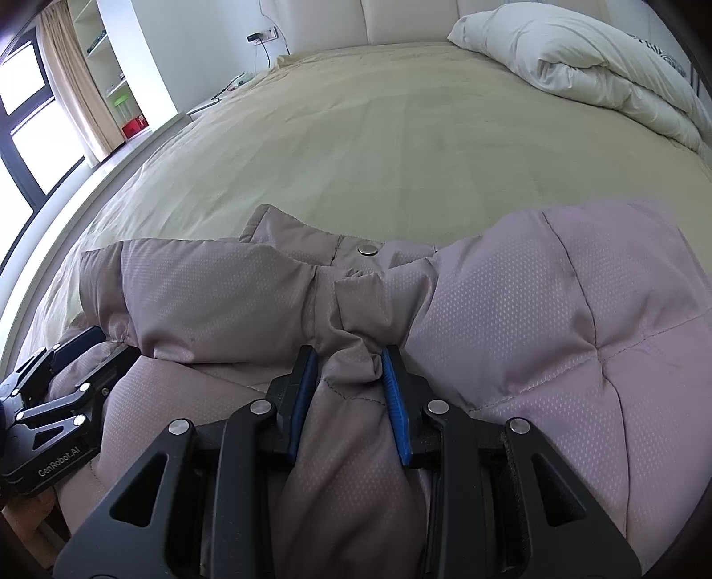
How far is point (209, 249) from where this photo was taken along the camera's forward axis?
0.135 meters

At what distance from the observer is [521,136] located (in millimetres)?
199

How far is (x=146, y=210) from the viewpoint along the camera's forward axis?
255 mm

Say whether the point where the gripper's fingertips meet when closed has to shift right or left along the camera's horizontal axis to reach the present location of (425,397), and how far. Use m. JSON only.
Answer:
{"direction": "right", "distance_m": 0.025}

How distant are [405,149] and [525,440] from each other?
217 millimetres

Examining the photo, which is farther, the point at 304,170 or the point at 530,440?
the point at 304,170

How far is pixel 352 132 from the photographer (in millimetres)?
247

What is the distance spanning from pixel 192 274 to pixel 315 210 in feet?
0.289

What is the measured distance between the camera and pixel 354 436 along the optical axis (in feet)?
0.288

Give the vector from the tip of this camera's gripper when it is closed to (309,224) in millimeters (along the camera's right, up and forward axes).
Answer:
(-25, 76, 39)

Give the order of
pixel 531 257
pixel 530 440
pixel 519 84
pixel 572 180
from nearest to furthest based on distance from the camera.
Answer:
pixel 530 440 < pixel 531 257 < pixel 572 180 < pixel 519 84

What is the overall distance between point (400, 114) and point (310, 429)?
30.8 centimetres

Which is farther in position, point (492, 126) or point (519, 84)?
point (519, 84)

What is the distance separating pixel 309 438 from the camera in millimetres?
80

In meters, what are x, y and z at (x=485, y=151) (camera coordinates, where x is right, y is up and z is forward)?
(0.114, 0.112, 0.188)

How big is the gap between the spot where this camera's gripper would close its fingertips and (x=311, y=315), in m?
0.030

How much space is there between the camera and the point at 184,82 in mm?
1101

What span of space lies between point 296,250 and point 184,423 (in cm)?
10.3

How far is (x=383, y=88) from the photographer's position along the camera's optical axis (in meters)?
0.347

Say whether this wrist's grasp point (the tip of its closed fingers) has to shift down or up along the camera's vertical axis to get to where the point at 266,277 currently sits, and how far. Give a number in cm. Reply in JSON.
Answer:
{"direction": "up", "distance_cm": 4.1}

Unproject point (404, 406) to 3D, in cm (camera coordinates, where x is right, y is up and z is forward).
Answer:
(1.8, -3.9, 8.2)

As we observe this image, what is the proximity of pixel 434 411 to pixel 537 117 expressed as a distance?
1.154ft

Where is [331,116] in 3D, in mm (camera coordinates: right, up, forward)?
(-21, 207, 290)

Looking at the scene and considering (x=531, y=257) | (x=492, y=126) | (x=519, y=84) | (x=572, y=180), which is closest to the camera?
(x=531, y=257)

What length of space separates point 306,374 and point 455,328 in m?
0.064

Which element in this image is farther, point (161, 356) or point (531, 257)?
point (161, 356)

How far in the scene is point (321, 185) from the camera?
193 millimetres
